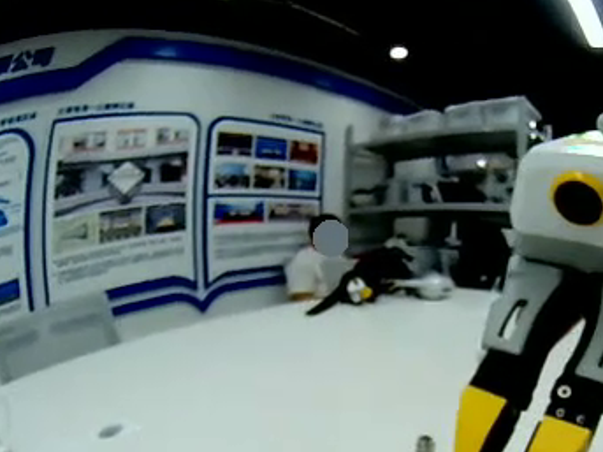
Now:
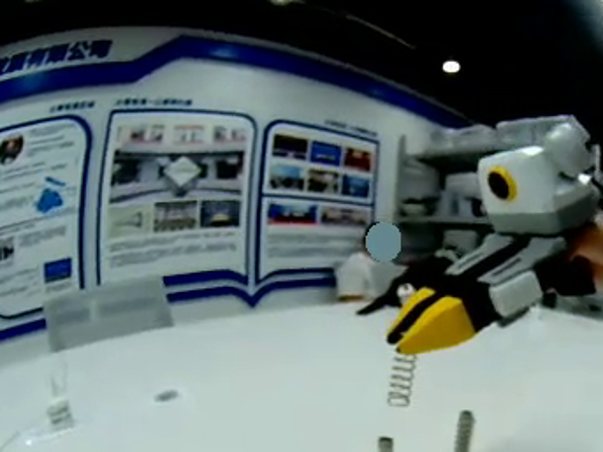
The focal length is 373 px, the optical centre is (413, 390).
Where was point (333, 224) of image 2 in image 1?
[280, 220]
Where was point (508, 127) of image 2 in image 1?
[457, 111]
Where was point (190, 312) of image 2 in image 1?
[140, 324]
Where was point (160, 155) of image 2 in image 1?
[104, 162]
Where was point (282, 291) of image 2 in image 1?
[232, 293]
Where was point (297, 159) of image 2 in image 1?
[242, 156]
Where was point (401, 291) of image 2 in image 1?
[351, 286]
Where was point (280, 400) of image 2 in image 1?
[227, 425]
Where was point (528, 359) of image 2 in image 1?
hidden
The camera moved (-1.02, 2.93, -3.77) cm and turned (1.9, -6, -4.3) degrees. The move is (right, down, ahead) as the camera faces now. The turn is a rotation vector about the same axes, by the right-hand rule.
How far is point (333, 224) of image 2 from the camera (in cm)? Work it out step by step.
In image 1: (280, 220)
Lens distortion: too large to triangulate
Estimated depth ≈ 244.1 cm
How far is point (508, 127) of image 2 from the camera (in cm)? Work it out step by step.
In image 1: (457, 111)
Lens distortion: too large to triangulate
Estimated depth ≈ 211.8 cm
